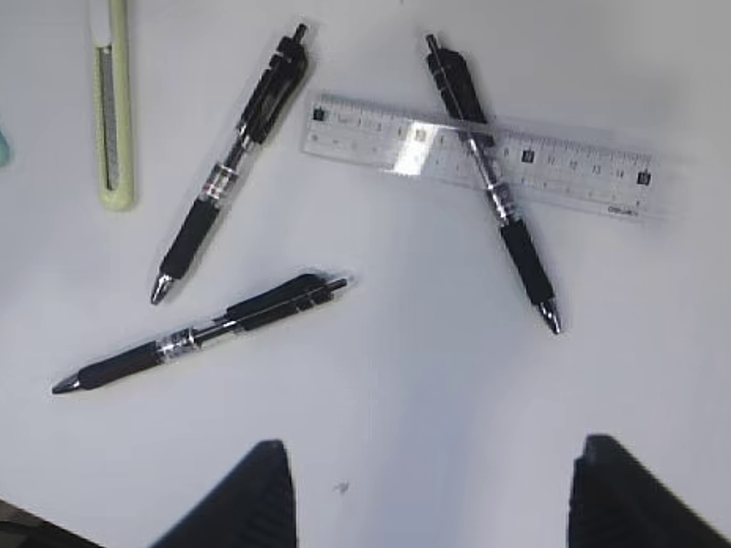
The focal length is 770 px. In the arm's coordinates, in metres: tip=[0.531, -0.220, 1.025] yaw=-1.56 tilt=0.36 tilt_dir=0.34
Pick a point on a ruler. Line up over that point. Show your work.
Ruler: pixel (585, 177)
Going straight down, the gripper lands at: (480, 308)
Error right in the image ≈ 0.046 m
Error up in the image ≈ 0.059 m
Image right, in the arm's axes = (cos(yaw), sin(yaw)) = (cos(-1.56), sin(-1.56)) = (0.011, -1.000)
Image up, in the arm's axes = (-sin(yaw), cos(yaw)) = (1.000, 0.011)
Move = error right × image right + error up × image up = 0.046 × (0.011, -1.000) + 0.059 × (1.000, 0.011) = (0.060, -0.045) m
Target = tip + move = (0.531, -0.220) + (0.060, -0.045) = (0.591, -0.265) m
Length of the move = √(0.060² + (-0.045)²) = 0.075 m
Lined up before moving (within 0.02 m)? 0.075 ≥ 0.02, so no
